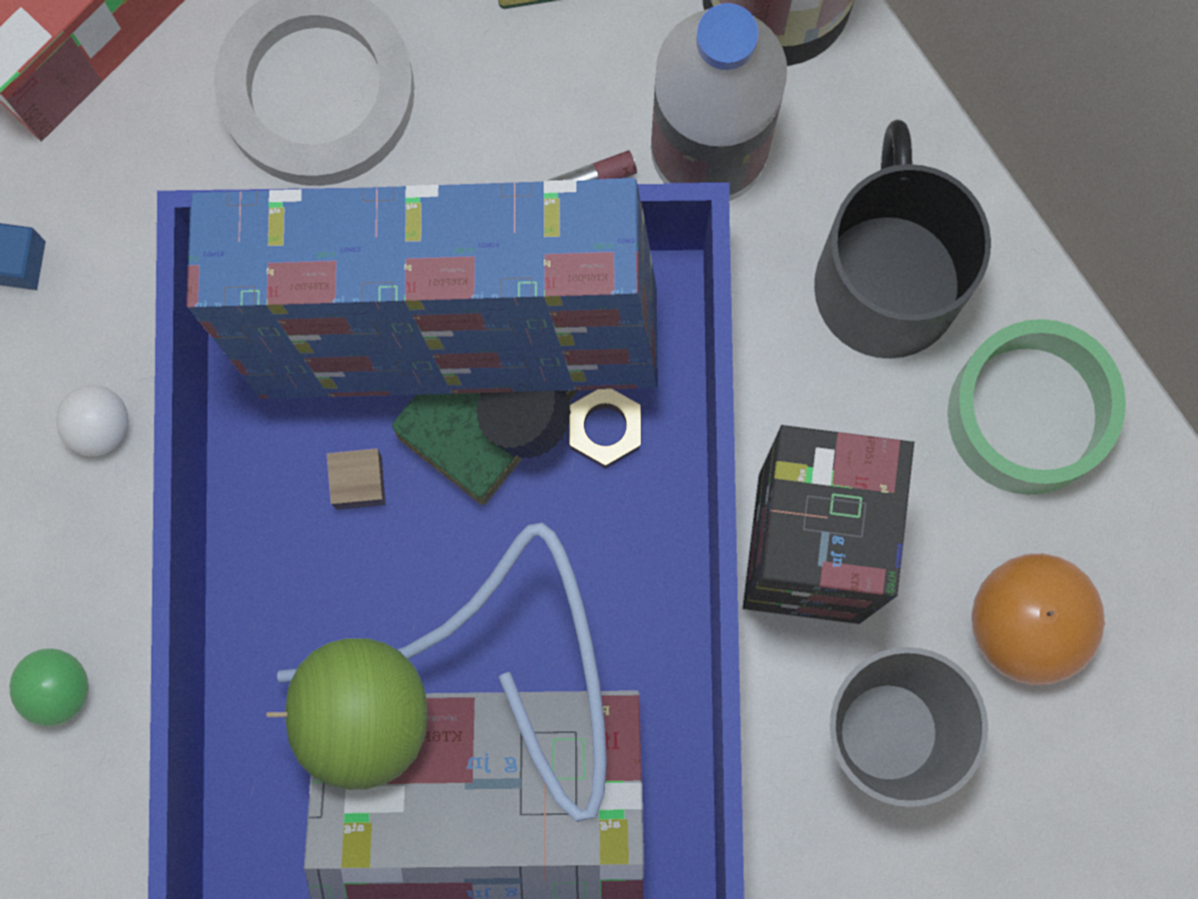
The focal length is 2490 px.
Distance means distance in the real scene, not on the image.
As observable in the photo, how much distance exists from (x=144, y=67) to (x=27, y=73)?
10.7 centimetres

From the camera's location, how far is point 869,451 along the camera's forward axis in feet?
4.00

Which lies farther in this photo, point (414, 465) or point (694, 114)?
point (414, 465)

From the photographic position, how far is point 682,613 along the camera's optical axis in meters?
1.39

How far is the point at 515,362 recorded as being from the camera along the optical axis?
1276mm

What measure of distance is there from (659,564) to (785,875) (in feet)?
0.61

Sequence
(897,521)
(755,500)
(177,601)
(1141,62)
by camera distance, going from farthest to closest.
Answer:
(1141,62) > (755,500) > (177,601) > (897,521)

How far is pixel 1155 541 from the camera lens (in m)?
1.40

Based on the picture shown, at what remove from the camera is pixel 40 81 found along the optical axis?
1363 mm

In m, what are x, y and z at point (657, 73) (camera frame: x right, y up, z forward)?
(0.030, 0.194, 1.283)

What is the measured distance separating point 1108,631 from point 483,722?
0.35 metres

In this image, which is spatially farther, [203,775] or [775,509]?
[203,775]

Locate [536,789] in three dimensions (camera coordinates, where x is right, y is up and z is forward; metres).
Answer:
(-0.033, -0.179, 1.309)

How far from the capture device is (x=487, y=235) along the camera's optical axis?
118.0cm

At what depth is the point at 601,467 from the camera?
55.11 inches

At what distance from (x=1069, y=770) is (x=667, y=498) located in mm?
269

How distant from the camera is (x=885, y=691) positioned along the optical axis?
54.34 inches
